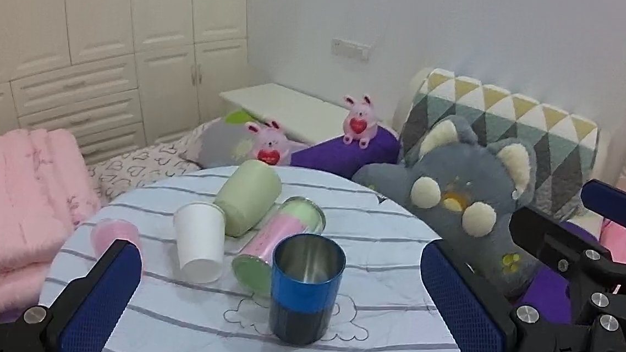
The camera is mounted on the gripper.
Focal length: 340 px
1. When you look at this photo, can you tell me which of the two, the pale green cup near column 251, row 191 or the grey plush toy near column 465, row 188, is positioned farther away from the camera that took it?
grey plush toy
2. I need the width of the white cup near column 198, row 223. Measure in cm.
5.8
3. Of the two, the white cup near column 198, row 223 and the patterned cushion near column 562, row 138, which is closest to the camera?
white cup
